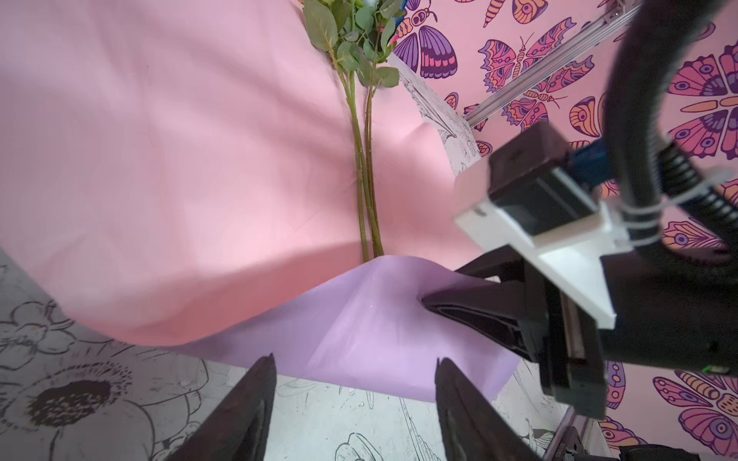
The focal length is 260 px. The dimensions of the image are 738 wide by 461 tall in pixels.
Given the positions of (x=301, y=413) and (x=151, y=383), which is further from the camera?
(x=301, y=413)

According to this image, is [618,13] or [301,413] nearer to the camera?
[301,413]

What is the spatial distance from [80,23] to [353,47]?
0.894 ft

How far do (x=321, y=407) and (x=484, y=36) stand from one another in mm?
780

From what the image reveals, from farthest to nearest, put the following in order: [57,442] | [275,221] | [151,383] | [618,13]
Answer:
[618,13] → [275,221] → [151,383] → [57,442]

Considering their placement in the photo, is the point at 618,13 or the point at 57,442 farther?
the point at 618,13

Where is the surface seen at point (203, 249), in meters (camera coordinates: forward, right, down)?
(0.162, -0.094, 0.014)

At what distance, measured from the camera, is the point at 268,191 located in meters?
0.209

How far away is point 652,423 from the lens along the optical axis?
524 mm

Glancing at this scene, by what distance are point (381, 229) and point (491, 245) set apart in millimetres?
179

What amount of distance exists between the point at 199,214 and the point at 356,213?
0.147 meters

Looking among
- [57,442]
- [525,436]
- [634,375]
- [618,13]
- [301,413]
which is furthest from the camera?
[618,13]

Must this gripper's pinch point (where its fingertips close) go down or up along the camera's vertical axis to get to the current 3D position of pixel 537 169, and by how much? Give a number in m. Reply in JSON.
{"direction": "up", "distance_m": 0.069}

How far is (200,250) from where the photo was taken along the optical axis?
0.525 feet

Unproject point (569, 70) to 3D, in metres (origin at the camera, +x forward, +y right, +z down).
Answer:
(0.692, 0.576, -0.387)

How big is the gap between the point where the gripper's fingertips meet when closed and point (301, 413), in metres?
0.100

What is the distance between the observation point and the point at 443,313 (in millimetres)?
199

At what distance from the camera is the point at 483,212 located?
0.106 meters

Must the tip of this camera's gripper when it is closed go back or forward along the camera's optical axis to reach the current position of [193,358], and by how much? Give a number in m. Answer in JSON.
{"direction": "forward", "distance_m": 0.045}

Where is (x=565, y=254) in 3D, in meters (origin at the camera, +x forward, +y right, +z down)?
(0.119, 0.097, 0.013)

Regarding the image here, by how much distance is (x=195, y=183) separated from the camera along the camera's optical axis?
0.568ft

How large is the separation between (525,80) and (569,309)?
84.2 cm

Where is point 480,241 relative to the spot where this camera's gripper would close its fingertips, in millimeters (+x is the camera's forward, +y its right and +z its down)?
(24, 58, -44)

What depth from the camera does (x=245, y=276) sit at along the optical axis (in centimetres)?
17.3

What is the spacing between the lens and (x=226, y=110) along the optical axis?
211 mm

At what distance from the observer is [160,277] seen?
142 millimetres

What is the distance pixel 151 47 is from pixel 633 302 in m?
0.329
